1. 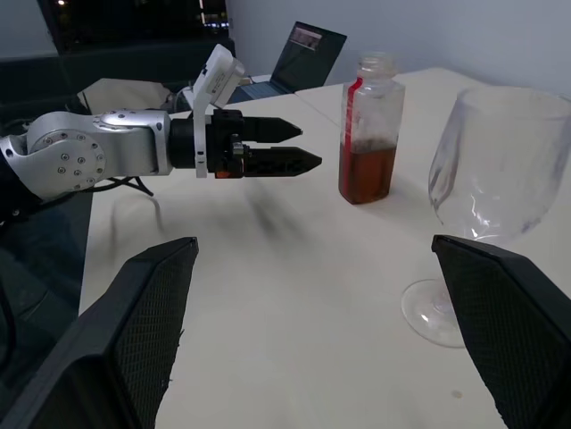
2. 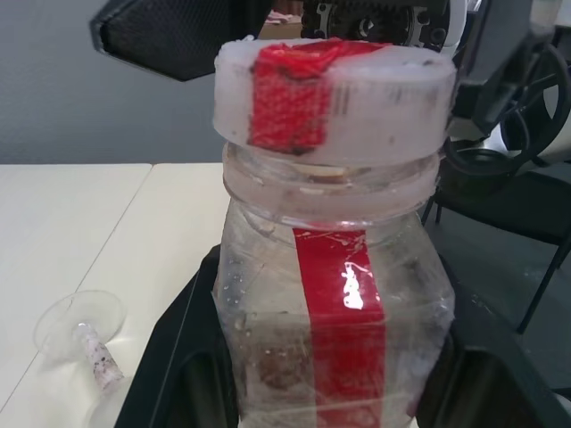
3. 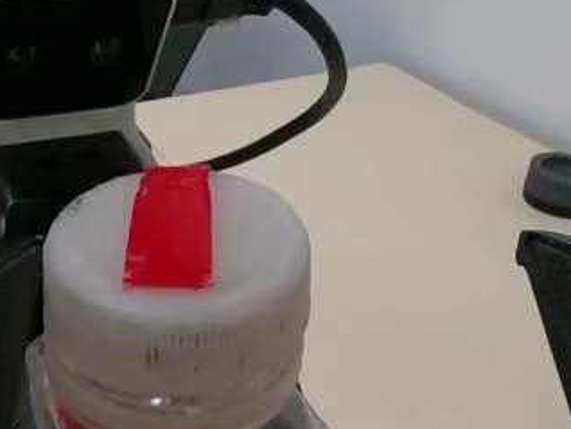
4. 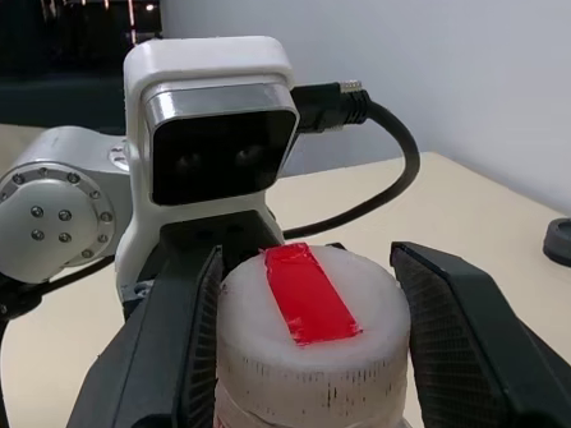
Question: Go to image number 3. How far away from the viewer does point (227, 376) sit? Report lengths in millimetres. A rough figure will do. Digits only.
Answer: 97

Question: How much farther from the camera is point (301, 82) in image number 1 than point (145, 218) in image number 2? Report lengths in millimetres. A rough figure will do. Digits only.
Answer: 522

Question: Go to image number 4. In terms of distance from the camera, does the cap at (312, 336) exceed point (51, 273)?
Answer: no

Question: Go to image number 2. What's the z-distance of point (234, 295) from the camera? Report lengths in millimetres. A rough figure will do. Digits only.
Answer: 61

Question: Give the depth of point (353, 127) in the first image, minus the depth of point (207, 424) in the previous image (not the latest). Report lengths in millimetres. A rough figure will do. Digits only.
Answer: 242

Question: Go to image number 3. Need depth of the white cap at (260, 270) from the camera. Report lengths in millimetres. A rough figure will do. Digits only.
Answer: 99

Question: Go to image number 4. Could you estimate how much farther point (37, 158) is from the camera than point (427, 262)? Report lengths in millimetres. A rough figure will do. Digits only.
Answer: 135

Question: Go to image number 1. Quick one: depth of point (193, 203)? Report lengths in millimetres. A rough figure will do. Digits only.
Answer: 417

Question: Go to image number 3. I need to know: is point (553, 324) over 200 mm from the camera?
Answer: no

